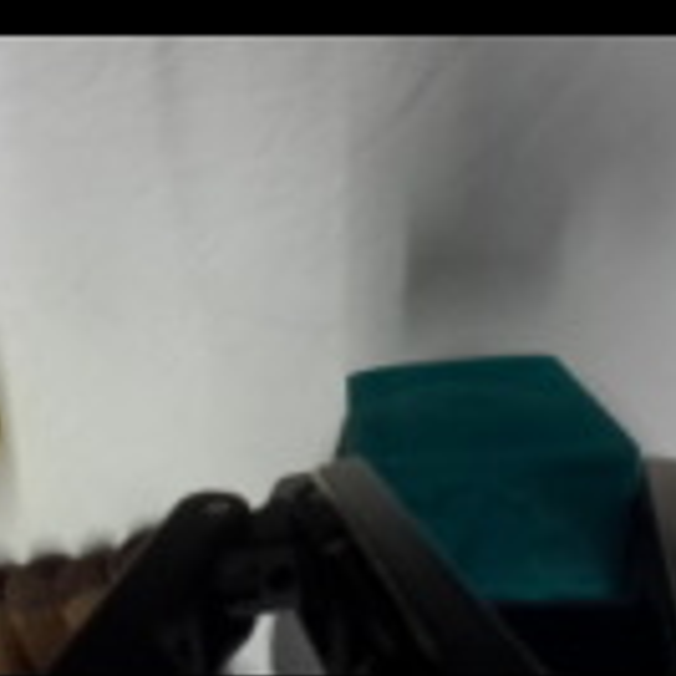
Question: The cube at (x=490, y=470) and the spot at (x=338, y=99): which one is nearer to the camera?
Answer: cube at (x=490, y=470)

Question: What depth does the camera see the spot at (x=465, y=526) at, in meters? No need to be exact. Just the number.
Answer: 0.12

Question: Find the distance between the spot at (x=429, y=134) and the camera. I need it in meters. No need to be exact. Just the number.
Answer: 0.26

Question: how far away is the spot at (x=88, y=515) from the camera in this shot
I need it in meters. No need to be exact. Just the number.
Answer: 0.31

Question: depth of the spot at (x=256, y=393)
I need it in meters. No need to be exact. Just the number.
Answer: 0.29

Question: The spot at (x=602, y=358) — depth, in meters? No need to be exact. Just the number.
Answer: 0.27

